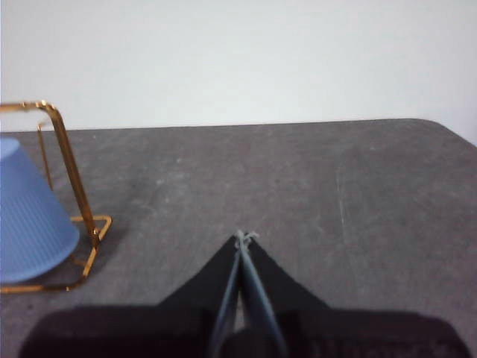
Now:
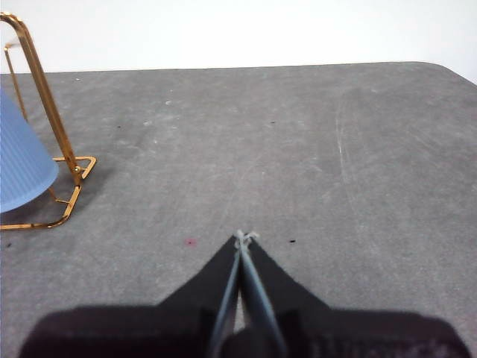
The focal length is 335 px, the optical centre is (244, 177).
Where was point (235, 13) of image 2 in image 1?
[242, 77]
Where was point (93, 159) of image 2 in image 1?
[109, 219]
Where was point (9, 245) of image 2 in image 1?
[30, 307]
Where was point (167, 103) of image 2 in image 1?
[178, 161]
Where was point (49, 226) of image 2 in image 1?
[67, 288]
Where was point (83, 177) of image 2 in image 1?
[99, 238]
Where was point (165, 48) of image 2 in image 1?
[176, 108]
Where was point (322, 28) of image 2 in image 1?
[322, 90]
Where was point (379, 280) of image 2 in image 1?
hidden
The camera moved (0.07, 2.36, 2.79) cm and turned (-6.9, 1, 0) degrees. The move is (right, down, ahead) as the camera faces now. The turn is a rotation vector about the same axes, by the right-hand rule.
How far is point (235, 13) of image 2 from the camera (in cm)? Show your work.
In image 1: (242, 77)
Lens distortion: small
Without the rotation = (242, 77) rotated by (6.9, -1, 0) degrees = (236, 31)
Shift in y = 31 − 13 = 18 px
Pixels from centre = 31 − 177 = -146 px
Depth = (focal length × move down − pixels from centre × move ahead) / shift = (335 × 2.36 − (-146) × 2.79) / 18 = (790.6 − (-407.34)) / 18 = 1197.94 / 18 = 66.6 cm
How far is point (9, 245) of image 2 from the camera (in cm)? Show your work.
In image 1: (30, 307)
Lens distortion: small
Without the rotation = (30, 307) rotated by (6.9, -1, 0) degrees = (30, 264)
Shift in x = 30 − 9 = 21 px
Pixels from centre = 30 − 244 = -214 px
Depth = (focal length × move right − pixels from centre × move ahead) / shift = (335 × 0.07 − (-214) × 2.79) / 21 = (23.45 − (-597.06)) / 21 = 620.51 / 21 = 29.5 cm
